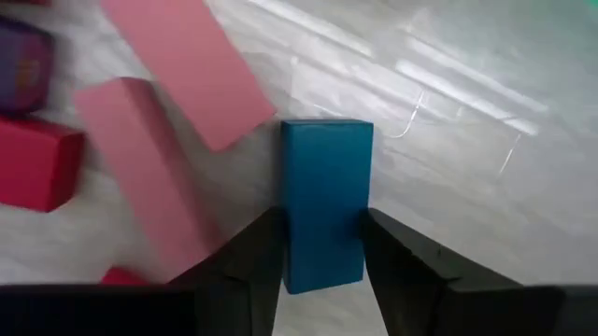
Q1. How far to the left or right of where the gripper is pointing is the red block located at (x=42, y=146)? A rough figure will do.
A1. 8 cm to the left

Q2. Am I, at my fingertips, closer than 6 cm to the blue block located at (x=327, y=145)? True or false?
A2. true

